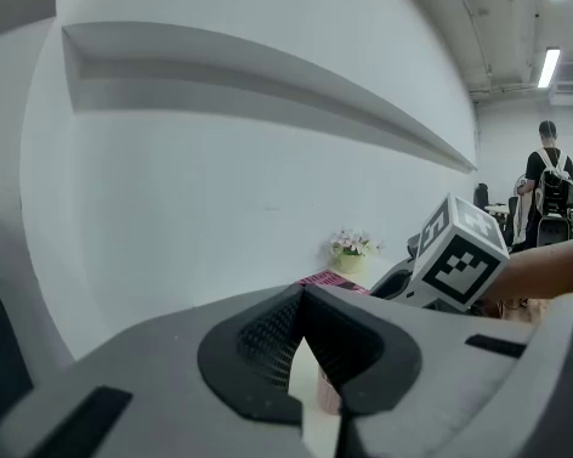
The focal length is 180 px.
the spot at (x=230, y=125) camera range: 47.0 centimeters.
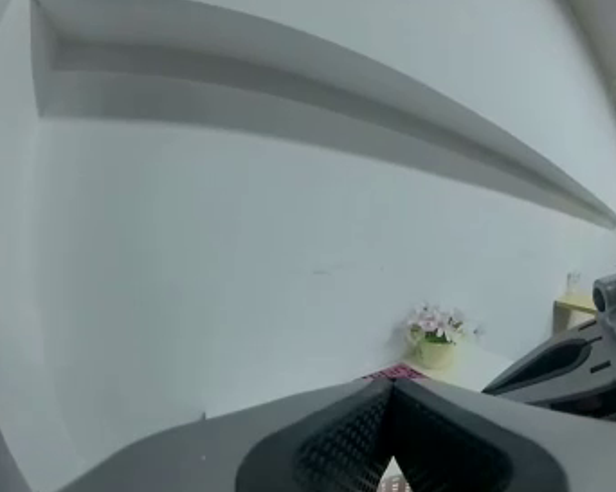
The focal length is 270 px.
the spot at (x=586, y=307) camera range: 101.2 centimeters.
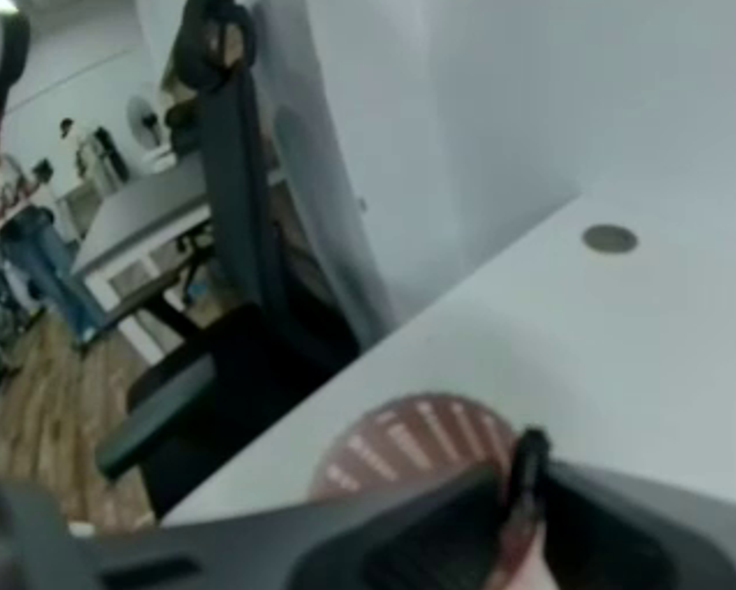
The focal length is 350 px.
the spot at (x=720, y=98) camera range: 19.8 centimeters.
